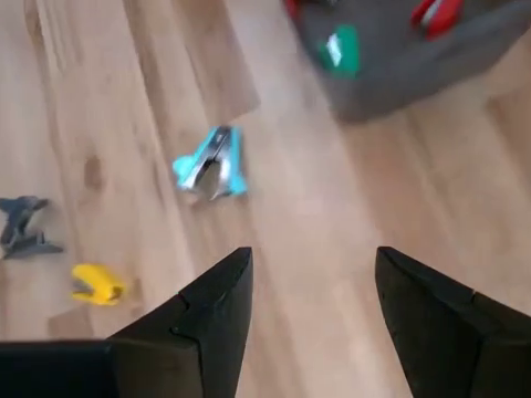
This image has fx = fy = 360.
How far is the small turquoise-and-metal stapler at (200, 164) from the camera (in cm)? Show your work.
Real size ~ 4.6 cm
Opposite edges: (173, 168), (238, 160)
Size in the image = sqrt((238 - 173)**2 + (168 - 160)**2) = 65 px
Distance from the camera = focal length * real size / size in the image = 360 * 4.6 / 65 = 25.5 cm
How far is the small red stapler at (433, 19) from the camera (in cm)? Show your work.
Real size ~ 2.9 cm
Opposite edges: (412, 19), (457, 19)
Size in the image = 457 - 412 = 45 px
Distance from the camera = focal length * real size / size in the image = 360 * 2.9 / 45 = 23.2 cm
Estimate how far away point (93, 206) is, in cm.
29.0
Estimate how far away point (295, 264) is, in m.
0.243
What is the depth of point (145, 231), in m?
0.274
